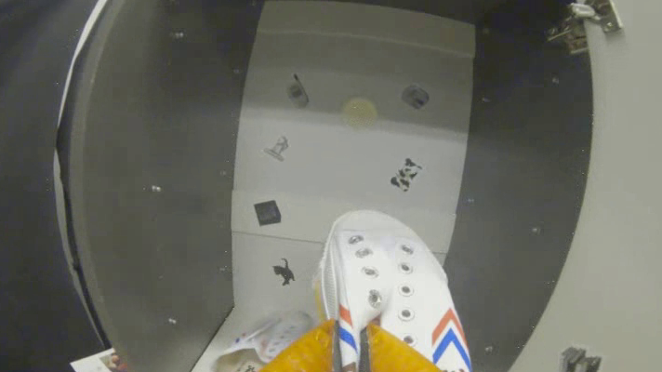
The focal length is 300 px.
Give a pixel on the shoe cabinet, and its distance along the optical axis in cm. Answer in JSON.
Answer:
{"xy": [150, 171], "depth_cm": 21.8}

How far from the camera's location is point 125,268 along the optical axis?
187mm

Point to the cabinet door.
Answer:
[661,171]

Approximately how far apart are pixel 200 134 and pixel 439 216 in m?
0.355

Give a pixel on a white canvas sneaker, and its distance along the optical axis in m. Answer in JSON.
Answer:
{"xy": [396, 292], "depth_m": 0.153}

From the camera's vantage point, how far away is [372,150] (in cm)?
42.4

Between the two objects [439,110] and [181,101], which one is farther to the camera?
[439,110]

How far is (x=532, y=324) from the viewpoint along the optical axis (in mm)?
198

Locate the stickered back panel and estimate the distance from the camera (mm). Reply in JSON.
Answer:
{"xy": [354, 143], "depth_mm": 423}

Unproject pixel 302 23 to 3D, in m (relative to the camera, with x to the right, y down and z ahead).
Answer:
(-0.047, -0.291, 0.399)

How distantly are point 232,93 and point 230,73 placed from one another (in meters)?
0.035

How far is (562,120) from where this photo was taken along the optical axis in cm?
19.9

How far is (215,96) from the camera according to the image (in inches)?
12.54

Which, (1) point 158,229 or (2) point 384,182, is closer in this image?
(1) point 158,229

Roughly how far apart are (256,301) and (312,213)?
0.205 meters

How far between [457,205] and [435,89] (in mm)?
206

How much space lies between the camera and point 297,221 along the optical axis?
0.439 meters

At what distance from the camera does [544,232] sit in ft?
0.709

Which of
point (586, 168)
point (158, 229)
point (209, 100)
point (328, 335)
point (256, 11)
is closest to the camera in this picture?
point (328, 335)

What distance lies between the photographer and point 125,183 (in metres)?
0.186

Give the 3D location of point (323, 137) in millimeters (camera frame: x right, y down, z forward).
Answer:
(-12, -80, 423)
